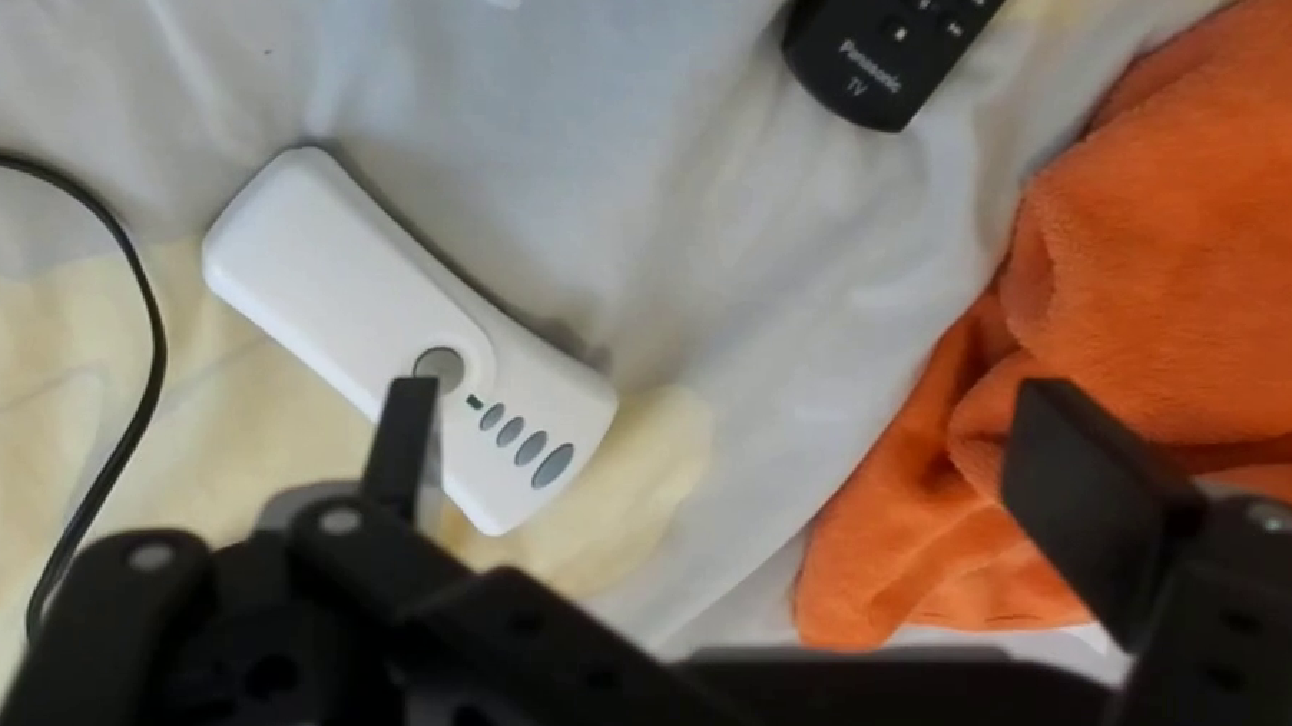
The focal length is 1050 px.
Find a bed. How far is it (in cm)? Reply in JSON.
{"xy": [639, 138], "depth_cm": 30.1}
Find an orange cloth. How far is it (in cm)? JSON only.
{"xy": [1239, 254], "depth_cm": 30.5}
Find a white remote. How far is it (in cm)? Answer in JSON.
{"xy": [345, 272], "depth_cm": 28.2}
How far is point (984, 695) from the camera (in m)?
0.090
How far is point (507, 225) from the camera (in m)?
0.306
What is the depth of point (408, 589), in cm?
9.9
